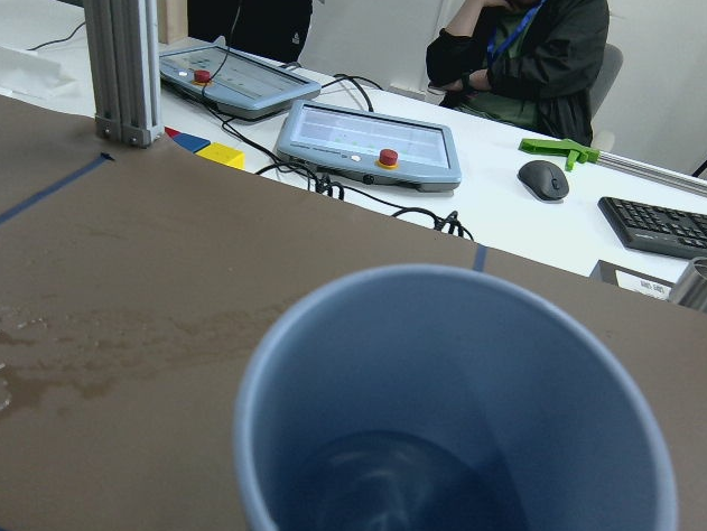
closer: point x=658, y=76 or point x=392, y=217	point x=392, y=217
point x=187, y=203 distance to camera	50.4 cm
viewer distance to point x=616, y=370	15.3 cm
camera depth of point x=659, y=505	12.7 cm
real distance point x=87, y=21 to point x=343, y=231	31.7 cm
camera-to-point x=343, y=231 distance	51.4 cm
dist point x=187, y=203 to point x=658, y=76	220.5 cm
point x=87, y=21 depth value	49.7 cm
